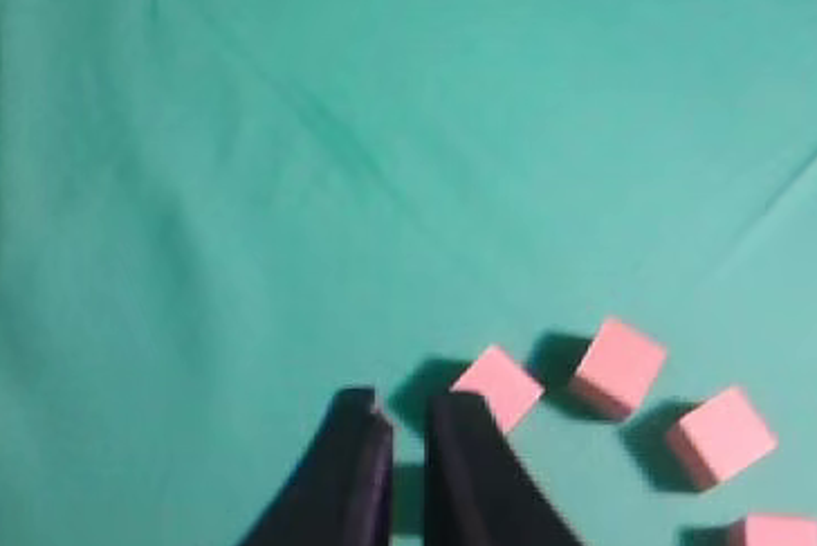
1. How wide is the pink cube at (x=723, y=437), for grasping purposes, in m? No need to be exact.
roughly 0.04 m
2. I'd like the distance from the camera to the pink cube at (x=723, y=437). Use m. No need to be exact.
roughly 0.48 m
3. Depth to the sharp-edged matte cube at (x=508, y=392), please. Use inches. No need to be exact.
roughly 19 in
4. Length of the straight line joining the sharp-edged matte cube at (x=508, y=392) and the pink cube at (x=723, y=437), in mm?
roughly 96 mm
